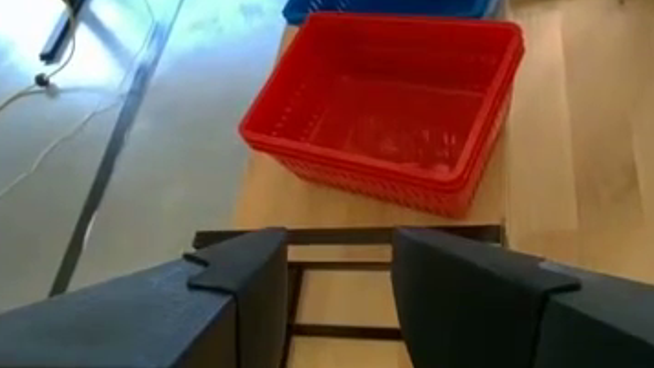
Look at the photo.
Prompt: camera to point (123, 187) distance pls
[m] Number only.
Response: 2.019

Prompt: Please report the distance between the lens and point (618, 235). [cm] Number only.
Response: 49.4

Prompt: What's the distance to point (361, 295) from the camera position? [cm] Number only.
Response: 54.0

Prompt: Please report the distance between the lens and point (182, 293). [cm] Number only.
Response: 6.4

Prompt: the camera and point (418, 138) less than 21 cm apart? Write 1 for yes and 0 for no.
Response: 0

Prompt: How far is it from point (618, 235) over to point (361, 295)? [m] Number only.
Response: 0.216

